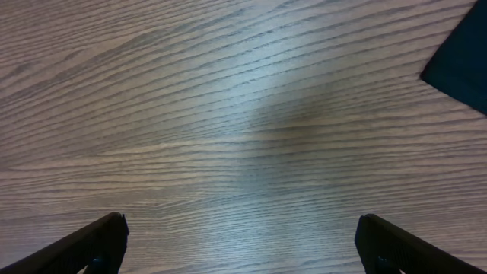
Am I, at my fingertips, closer than 60cm to the dark cloth at (455, 71)? Return a boolean. True
